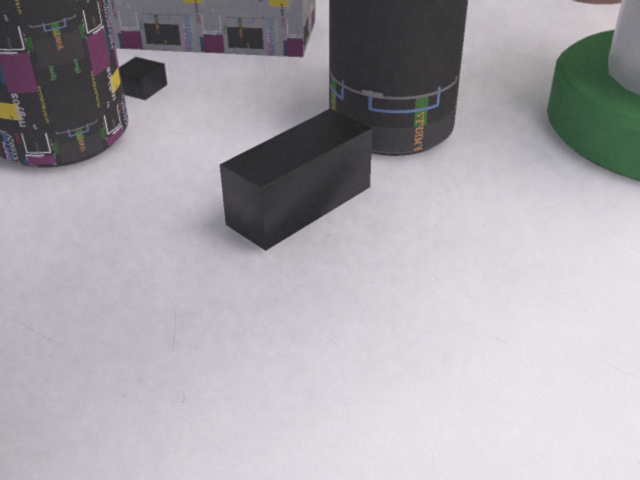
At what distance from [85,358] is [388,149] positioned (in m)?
0.203

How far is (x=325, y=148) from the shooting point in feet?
1.266

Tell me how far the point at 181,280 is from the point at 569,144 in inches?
9.13

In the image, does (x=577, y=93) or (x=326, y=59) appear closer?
(x=577, y=93)

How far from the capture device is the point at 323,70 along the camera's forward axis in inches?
21.04

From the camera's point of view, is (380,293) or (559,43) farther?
(559,43)

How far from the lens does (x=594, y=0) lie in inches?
24.34

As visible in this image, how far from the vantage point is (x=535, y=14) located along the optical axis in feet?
1.987

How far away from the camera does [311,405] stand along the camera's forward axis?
308 millimetres

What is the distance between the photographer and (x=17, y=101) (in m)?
0.411

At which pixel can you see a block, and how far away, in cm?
(296,177), 37.4 cm

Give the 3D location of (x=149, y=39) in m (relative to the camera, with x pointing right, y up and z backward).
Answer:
(-0.119, 0.140, -0.556)

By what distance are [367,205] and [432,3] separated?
105 millimetres

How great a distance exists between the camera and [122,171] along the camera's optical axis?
0.439 m

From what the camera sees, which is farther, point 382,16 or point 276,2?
point 276,2

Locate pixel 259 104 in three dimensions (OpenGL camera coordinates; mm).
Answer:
(-38, 85, -498)

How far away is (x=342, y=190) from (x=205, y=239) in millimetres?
74

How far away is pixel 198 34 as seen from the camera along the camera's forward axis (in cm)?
54.9
